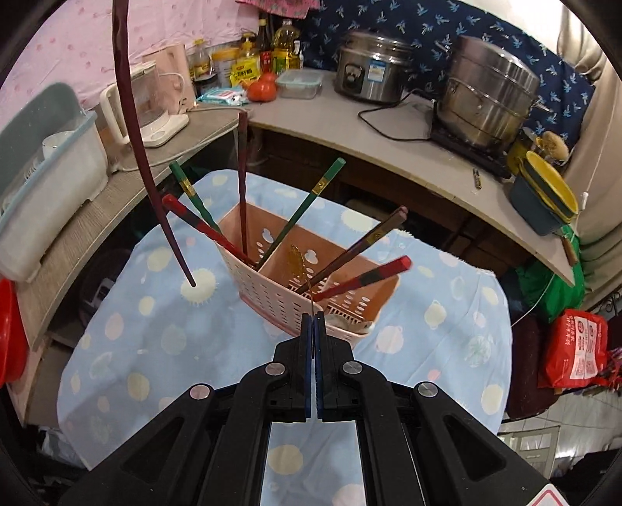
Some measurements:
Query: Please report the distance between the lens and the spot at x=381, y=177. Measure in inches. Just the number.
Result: 25.5
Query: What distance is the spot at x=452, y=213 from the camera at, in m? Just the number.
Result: 0.634
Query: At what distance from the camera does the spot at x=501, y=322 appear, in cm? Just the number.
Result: 32.3
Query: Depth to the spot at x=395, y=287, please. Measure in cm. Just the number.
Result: 21.2
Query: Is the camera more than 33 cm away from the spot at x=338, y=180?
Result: Yes.
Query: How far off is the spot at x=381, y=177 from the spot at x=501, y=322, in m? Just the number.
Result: 0.499
